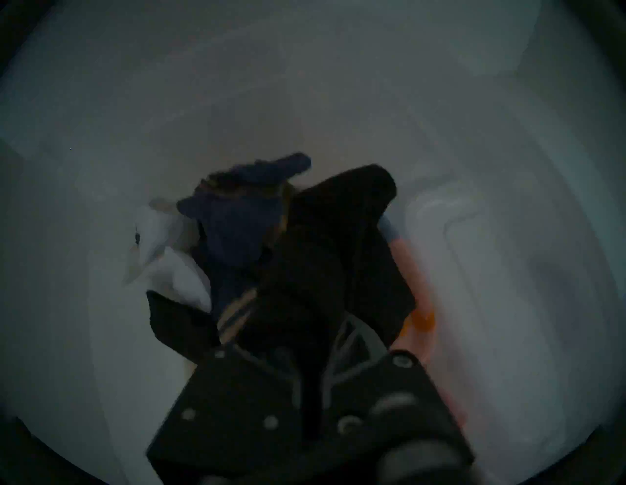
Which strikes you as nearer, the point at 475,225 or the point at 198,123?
the point at 475,225

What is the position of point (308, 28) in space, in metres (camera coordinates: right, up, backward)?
(-0.004, 0.276, -0.270)

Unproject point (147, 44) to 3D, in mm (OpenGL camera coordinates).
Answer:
(-190, 229, -217)

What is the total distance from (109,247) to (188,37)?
0.341 meters

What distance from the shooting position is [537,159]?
35.0cm

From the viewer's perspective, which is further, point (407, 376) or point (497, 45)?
point (497, 45)

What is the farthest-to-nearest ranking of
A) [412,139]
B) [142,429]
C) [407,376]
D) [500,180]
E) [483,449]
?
1. [412,139]
2. [500,180]
3. [142,429]
4. [483,449]
5. [407,376]

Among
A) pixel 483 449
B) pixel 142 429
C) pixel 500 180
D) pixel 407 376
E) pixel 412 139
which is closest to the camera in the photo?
pixel 407 376

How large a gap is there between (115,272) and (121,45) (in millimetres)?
321

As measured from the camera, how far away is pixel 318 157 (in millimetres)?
383

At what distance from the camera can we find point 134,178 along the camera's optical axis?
38.3 cm

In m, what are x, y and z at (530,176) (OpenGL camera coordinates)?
(0.353, 0.104, -0.327)

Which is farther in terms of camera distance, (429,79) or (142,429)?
(429,79)

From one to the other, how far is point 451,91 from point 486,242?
1.092 feet

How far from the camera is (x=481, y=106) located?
15.92 inches

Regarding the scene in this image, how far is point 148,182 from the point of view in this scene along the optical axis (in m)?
0.398

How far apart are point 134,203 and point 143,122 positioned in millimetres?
149

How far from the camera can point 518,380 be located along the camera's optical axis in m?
0.226

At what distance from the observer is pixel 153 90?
0.271 metres

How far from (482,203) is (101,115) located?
0.546 m

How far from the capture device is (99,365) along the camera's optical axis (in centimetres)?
28.7

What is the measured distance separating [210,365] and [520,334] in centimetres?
34.3

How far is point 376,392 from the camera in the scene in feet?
0.207
